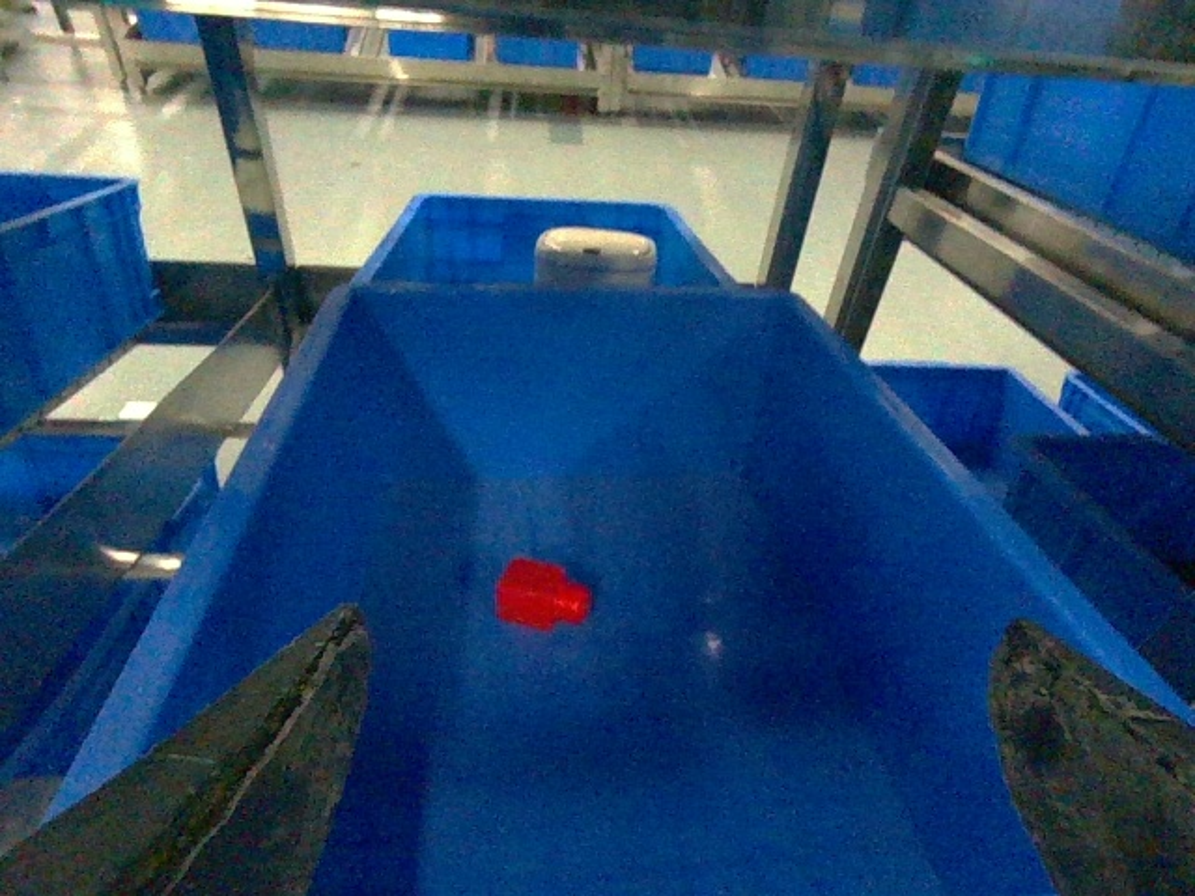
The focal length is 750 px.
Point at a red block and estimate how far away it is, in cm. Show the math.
Location: (540, 592)
Edges: (496, 582), (590, 609)
Span in the image = √((590 − 496)² + (609 − 582)²) = 98 px
Physical span ≈ 6.4 cm
Depth = focal length × physical span ÷ span in the image = 750 × 6.4 ÷ 98 = 49.0 cm
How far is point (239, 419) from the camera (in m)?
0.819
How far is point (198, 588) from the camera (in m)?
0.269
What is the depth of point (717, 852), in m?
0.383
